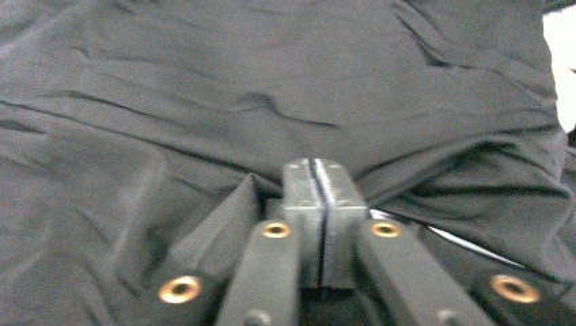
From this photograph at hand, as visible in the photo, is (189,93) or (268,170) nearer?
(268,170)

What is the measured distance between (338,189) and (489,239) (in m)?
0.09

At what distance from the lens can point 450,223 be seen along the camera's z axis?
14.3cm

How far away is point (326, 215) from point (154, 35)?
213 millimetres

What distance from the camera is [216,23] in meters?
0.23

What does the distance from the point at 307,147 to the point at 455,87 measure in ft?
0.36

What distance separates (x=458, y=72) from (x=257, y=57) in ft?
0.47

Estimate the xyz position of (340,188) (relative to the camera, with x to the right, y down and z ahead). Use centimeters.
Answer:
(1.7, 0.8, 9.3)

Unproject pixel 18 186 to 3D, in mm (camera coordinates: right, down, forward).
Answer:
(-157, 14, 170)

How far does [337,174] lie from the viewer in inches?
4.26

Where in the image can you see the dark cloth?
(224,224)

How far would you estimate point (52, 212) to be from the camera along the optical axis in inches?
6.54

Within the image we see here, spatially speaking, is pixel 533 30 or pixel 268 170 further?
pixel 533 30

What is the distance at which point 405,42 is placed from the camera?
223 mm

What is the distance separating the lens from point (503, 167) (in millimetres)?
155

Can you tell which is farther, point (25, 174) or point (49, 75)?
point (49, 75)

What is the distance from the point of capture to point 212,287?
0.189 ft

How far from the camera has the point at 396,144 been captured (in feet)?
0.56
